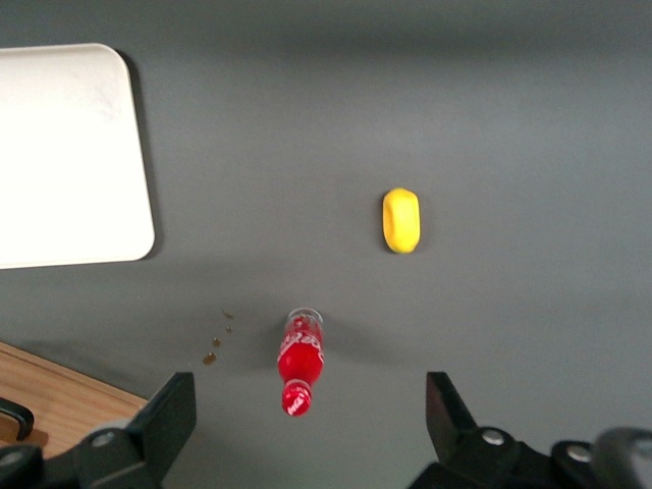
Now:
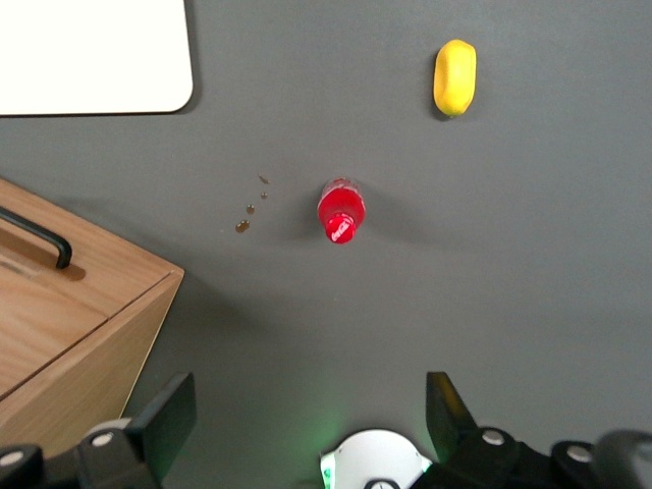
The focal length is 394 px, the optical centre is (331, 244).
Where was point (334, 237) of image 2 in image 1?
[290, 411]
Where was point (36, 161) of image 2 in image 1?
out of view
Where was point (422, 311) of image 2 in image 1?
[390, 426]
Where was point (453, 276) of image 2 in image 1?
[417, 392]
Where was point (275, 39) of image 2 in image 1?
[231, 190]
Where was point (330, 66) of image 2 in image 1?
[285, 211]
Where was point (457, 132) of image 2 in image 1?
[409, 263]
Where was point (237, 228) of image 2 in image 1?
[205, 360]
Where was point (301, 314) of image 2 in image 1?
[272, 437]
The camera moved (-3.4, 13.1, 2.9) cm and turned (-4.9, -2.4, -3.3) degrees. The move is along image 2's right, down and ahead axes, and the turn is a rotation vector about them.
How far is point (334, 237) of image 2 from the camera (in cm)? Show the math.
In image 1: (290, 411)
Lens distortion: small
Without the rotation = (290, 411) rotated by (4.9, 2.4, 3.3) degrees = (299, 370)
Shift in y = 370 − 237 = 133 px
Pixels from centre = 370 − 244 = 126 px
Depth = (focal length × move down − pixels from centre × move ahead) / shift = (394 × 13.1 − 126 × 2.9) / 133 = (5161.4 − 365.4) / 133 = 4796 / 133 = 36.1 cm
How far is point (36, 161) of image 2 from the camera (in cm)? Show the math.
In image 1: out of view, so can't triangulate
Estimated depth ≈ 52.9 cm
